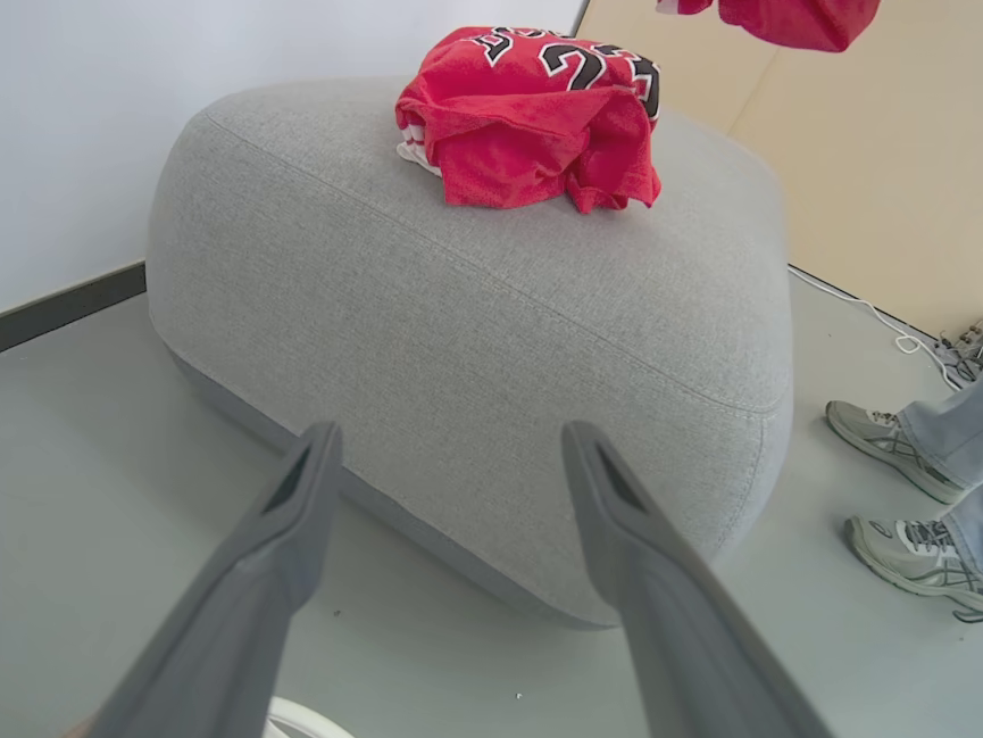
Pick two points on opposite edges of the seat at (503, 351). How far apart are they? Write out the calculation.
Physical span ≈ 52.3 cm
Edges: (148, 299), (792, 394)
Apparent span = sqrt((792 - 148)^2 + (394 - 299)^2) = 651 px
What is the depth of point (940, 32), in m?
1.32
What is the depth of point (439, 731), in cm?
43.3
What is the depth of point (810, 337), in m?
1.36
